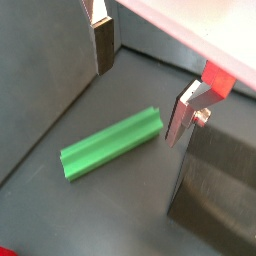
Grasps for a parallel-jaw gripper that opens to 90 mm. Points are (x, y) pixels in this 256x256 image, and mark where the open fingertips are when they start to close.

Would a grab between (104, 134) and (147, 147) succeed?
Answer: No

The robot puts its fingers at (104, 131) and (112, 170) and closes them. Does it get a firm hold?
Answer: Yes

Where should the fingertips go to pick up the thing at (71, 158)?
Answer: [[107, 182], [118, 118]]

